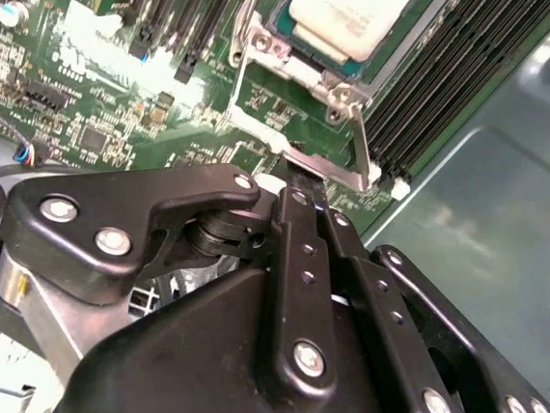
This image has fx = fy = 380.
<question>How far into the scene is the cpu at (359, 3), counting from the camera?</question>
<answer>16.0 cm</answer>
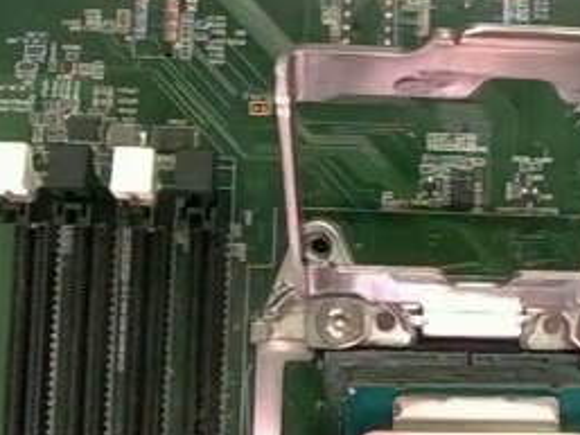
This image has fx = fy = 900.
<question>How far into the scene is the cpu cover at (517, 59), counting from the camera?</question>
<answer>15.9 cm</answer>
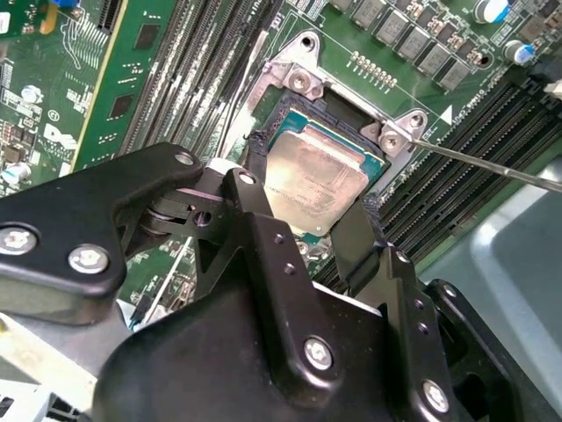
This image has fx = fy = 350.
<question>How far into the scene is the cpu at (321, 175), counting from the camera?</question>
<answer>14.4 cm</answer>
